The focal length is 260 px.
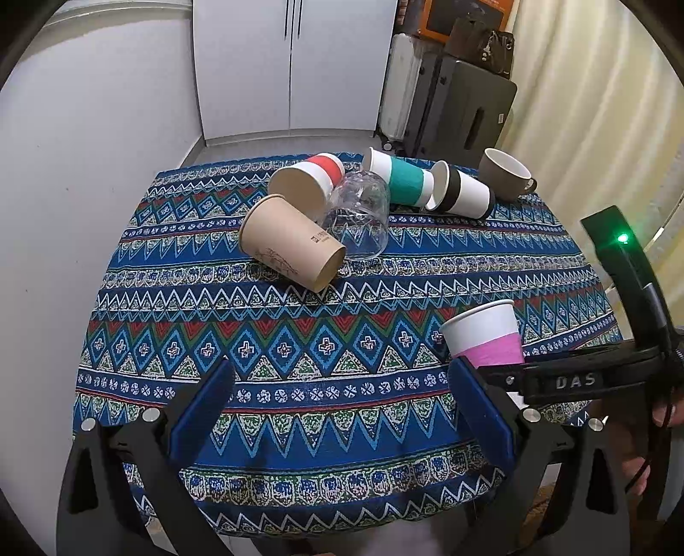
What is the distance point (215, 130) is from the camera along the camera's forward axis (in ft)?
3.846

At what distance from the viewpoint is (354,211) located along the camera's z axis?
0.835 feet

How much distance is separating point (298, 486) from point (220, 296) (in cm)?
18.9

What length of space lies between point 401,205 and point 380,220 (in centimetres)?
11.0

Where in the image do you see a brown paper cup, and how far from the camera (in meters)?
(291, 248), 0.222 meters

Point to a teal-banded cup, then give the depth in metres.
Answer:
(398, 179), 0.305 metres

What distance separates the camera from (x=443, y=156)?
102.4 centimetres

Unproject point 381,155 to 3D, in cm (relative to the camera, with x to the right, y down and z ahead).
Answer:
(4.8, -16.6, 30.3)

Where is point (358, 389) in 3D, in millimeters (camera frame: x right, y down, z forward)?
(12, 86, 209)

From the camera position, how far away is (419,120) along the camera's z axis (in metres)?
1.016

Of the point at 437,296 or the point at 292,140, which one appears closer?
the point at 437,296

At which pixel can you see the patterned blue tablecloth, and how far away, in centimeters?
(299, 342), 22.8 centimeters

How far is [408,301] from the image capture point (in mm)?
261

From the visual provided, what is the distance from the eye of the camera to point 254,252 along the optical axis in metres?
0.236

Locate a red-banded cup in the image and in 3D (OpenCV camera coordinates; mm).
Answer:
(308, 179), at (-37, -113, 263)

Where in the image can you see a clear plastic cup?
[364, 218]

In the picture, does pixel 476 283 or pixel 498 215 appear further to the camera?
pixel 498 215

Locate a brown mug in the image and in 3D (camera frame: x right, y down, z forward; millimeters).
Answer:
(505, 175), at (274, -188, 359)

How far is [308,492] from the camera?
0.508 ft

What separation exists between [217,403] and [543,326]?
1.149ft

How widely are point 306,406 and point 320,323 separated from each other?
0.256 ft

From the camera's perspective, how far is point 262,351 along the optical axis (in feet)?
0.719
